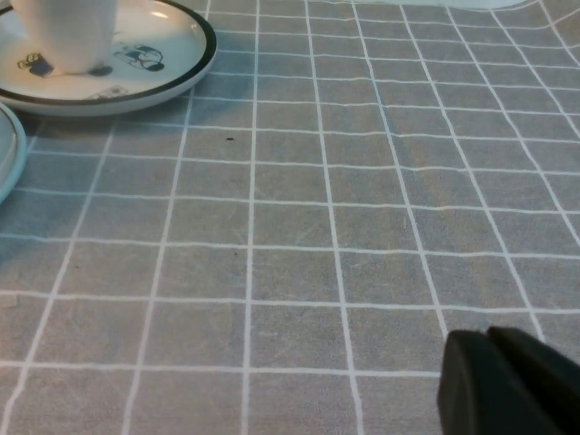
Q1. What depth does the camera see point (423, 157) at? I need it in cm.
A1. 38.2

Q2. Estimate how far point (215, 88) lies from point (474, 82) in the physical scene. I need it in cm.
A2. 21.6

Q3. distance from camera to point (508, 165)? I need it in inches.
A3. 15.0

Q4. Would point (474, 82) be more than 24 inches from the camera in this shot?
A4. No.

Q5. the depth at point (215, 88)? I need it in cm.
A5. 43.1

